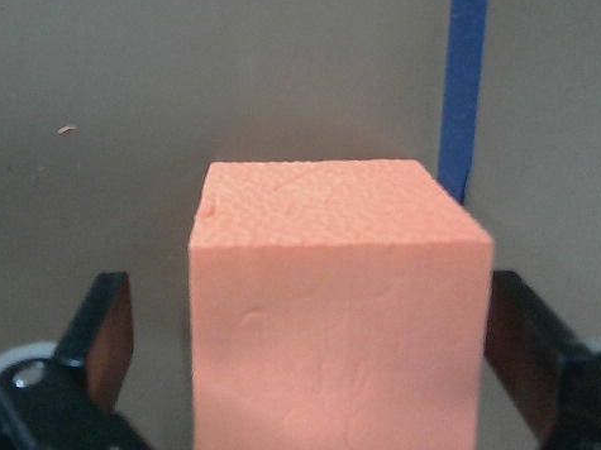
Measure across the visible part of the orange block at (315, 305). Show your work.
True size ≈ 5.8 cm
Edges: (191, 305), (486, 305)
Size in pixels = 486 - 191 = 295 px
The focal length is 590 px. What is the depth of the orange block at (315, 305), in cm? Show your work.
Distance = focal length · true size / size in pixels = 590 · 5.8 / 295 = 11.6 cm
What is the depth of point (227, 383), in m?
0.119
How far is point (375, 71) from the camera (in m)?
0.165
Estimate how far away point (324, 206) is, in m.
0.134
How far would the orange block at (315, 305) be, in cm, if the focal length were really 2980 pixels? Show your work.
Distance = focal length · true size / size in pixels = 2980 · 5.8 / 295 = 58.6 cm
